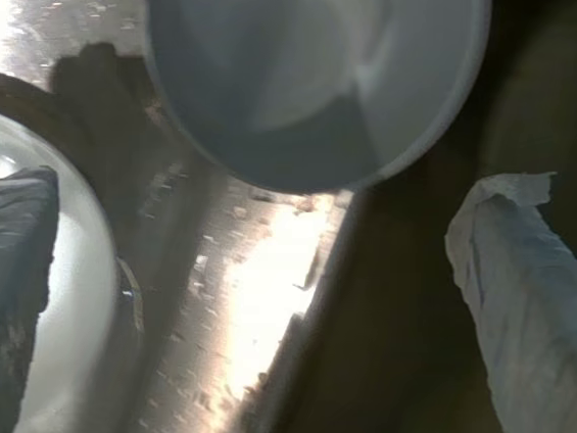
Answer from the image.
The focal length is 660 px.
3D distance between point column 553, row 144 and the grey bowl at pixel column 317, row 22	4.3 in
depth excess of the grey bowl at pixel column 317, row 22 over point column 11, row 55	1.5 in
dist point column 465, row 140 to point column 344, row 75	2.4 in
lens-to-point column 553, row 144 distance	8.6 in
camera range to point column 278, row 287	11.8 in
